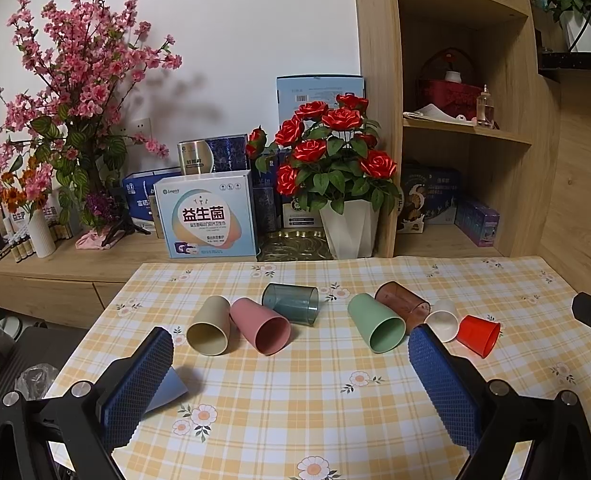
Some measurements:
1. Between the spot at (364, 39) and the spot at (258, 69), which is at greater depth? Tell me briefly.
The spot at (258, 69).
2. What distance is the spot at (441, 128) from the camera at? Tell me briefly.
57.4 cm from the camera.
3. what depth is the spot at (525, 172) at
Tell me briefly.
Depth: 62.9 cm.
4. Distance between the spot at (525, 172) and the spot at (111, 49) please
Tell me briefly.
My estimate is 130.6 cm.
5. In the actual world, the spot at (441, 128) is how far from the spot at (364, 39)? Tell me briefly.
Around 41.7 cm, point to point.
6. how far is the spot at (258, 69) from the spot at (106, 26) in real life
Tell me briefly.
My estimate is 65.1 cm.
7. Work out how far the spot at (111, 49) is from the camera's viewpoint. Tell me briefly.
Approximately 64.1 cm.
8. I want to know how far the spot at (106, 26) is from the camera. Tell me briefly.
70.2 cm, roughly.
